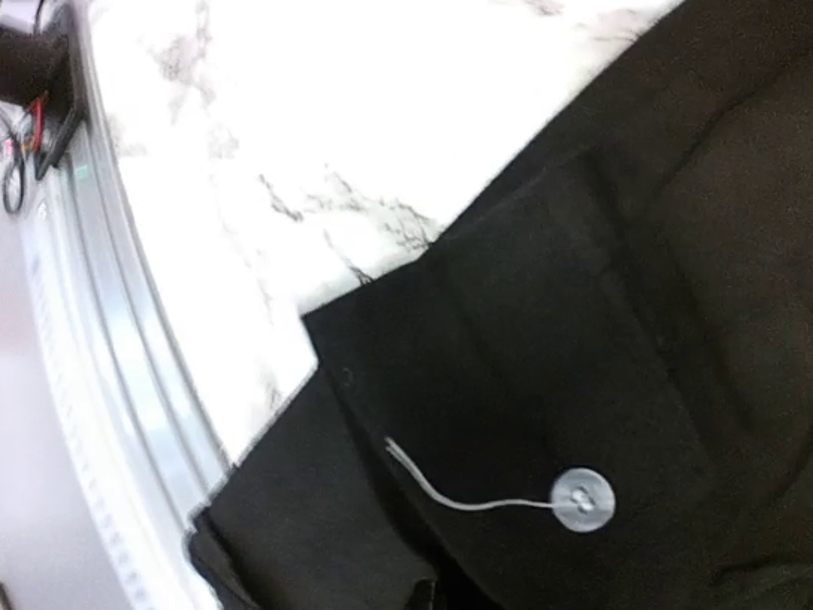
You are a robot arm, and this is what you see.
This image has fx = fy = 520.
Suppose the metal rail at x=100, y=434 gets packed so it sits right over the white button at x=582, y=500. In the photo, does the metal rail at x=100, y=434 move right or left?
Right.
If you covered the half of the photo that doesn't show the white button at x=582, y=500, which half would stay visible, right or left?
Right.
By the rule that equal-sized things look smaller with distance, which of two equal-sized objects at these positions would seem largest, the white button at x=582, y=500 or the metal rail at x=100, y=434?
The white button.
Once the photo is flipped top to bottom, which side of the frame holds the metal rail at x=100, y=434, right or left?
Left.
